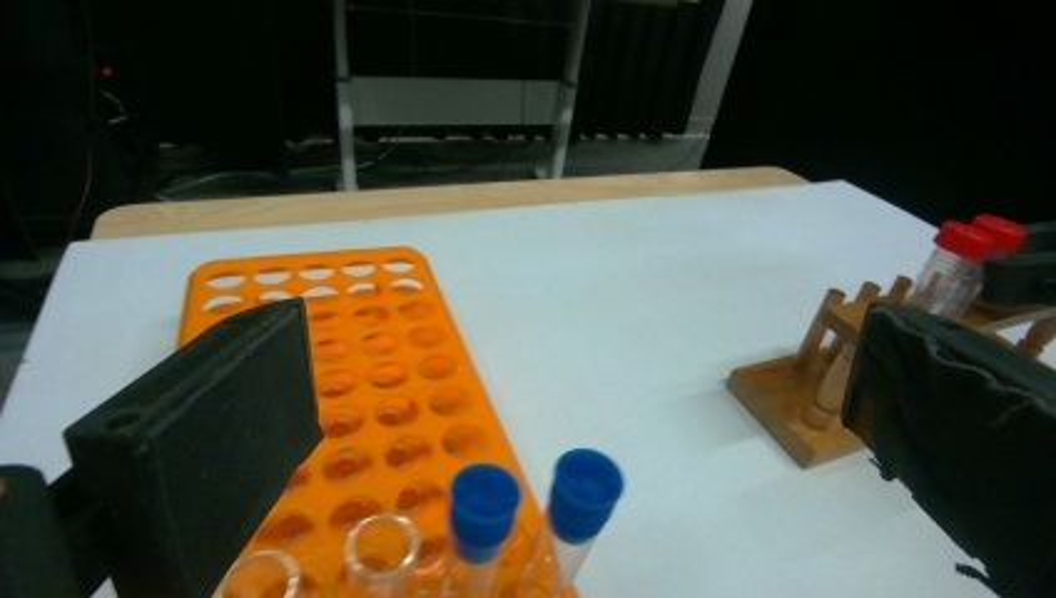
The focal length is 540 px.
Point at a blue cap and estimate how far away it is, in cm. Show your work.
Position in the image: (589, 479)
Opposite edges: (576, 541), (594, 453)
Span in pixels = sqrt((594 - 576)^2 + (541 - 453)^2) = 90 px
Physical span ≈ 2.0 cm
Distance from the camera = focal length * physical span / span in pixels = 540 * 2.0 / 90 = 12.0 cm
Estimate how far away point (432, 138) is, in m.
2.279
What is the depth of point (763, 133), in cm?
147.5
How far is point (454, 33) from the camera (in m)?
1.897
